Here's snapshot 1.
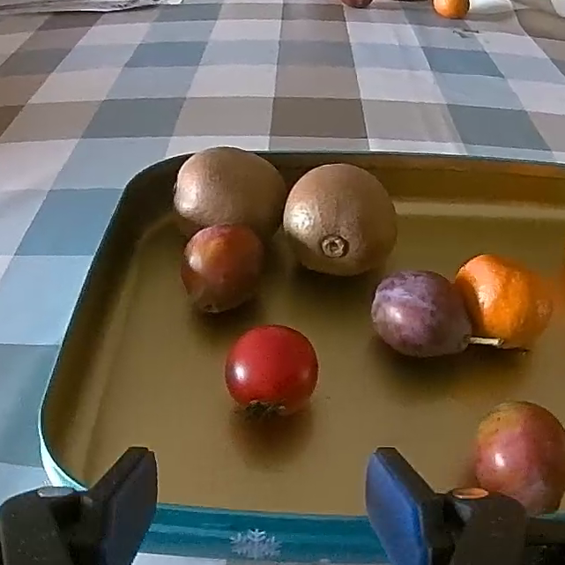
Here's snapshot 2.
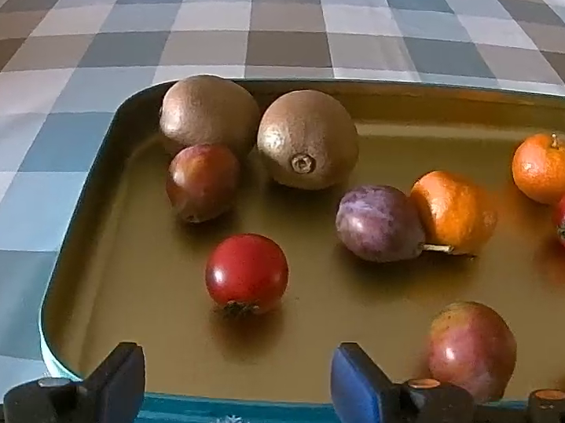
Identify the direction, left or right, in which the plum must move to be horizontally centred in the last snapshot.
left
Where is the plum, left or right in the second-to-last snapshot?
right
